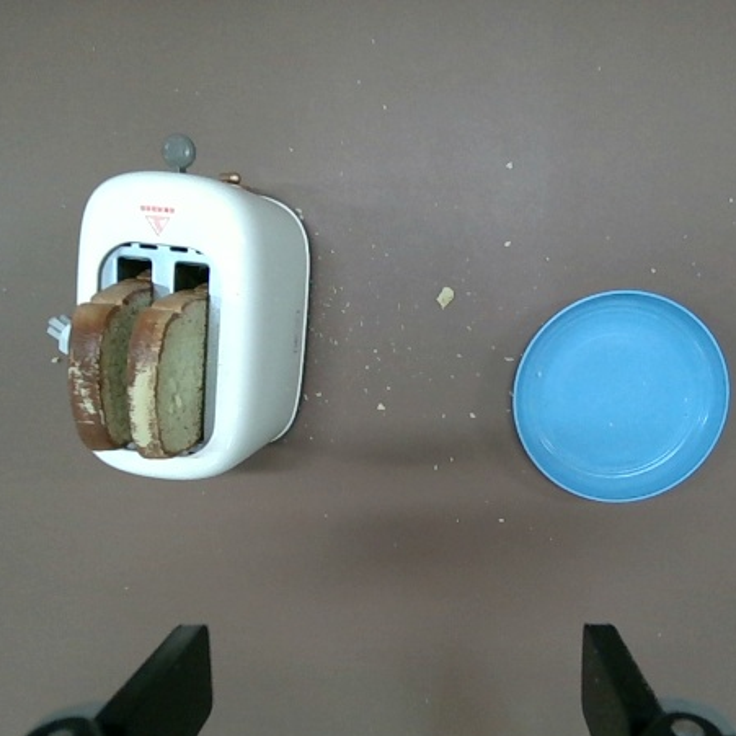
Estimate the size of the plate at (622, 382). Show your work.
Actual span ≈ 19.6 cm
Edge pixels: (514, 396), (728, 396)
Span in pixels = 728 − 514 = 214 px
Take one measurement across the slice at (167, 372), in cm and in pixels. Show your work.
Actual span ≈ 10.2 cm
Edge pixels: (167, 297), (167, 456)
Span in pixels = 456 − 297 = 159 px
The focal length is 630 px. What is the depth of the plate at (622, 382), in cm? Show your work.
Depth = focal length × actual span ÷ span in pixels = 630 × 19.6 ÷ 214 = 57.7 cm
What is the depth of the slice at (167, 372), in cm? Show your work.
Depth = focal length × actual span ÷ span in pixels = 630 × 10.2 ÷ 159 = 40.4 cm
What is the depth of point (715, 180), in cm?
56.5
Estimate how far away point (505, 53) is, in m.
0.554
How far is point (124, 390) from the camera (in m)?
0.420
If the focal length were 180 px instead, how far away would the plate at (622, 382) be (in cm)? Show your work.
Depth = focal length × actual span ÷ span in pixels = 180 × 19.6 ÷ 214 = 16.5 cm
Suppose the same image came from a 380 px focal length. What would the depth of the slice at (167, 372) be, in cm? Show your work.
Depth = focal length × actual span ÷ span in pixels = 380 × 10.2 ÷ 159 = 24.4 cm
